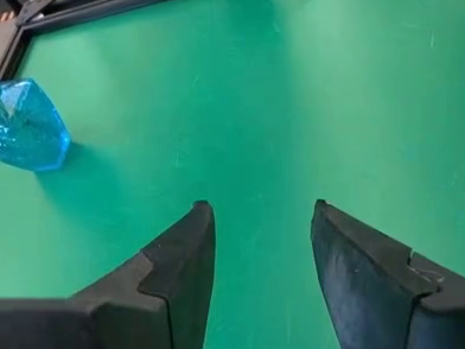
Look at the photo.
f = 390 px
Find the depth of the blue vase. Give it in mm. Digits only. 367
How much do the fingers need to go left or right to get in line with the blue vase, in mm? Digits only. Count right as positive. -221
